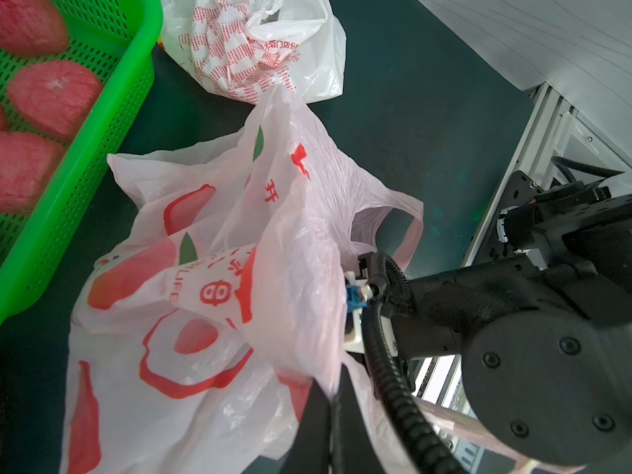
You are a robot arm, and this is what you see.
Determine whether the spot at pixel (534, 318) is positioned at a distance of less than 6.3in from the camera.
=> Yes
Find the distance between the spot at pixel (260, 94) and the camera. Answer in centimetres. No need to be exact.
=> 31cm
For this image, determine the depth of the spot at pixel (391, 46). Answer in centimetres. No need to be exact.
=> 43cm
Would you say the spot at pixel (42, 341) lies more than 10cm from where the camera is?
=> Yes
